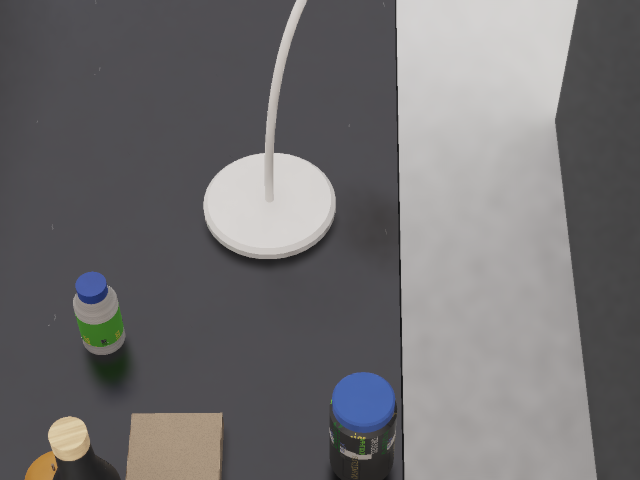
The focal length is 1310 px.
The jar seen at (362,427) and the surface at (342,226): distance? 34 cm.
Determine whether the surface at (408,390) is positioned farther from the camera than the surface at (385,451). Yes.
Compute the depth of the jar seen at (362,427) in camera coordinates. 116 cm.
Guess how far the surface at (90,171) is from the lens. 149 cm.
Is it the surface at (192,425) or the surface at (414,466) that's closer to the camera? The surface at (192,425).
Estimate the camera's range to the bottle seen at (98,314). 129 cm.
